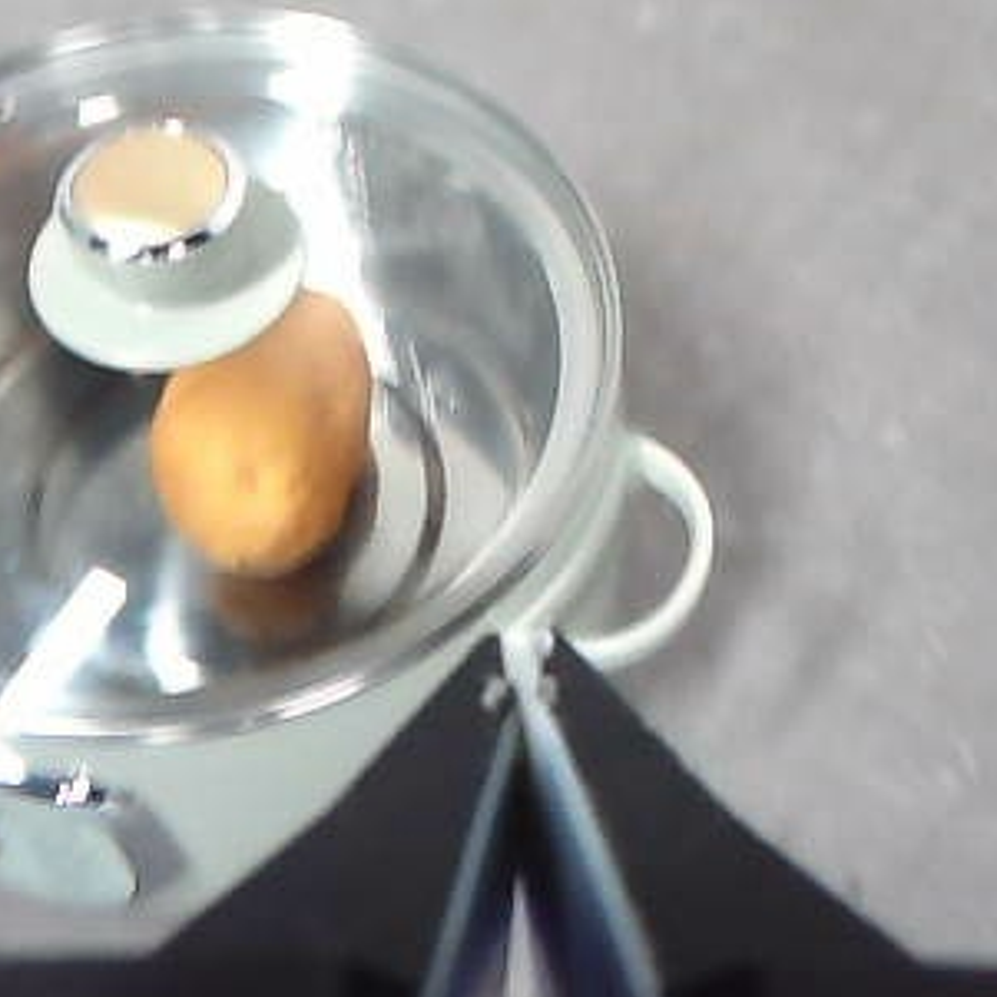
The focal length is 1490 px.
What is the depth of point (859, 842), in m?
0.46
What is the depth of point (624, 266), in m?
0.60
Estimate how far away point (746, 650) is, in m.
0.50
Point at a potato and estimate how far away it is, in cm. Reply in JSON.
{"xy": [256, 428], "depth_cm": 42.9}
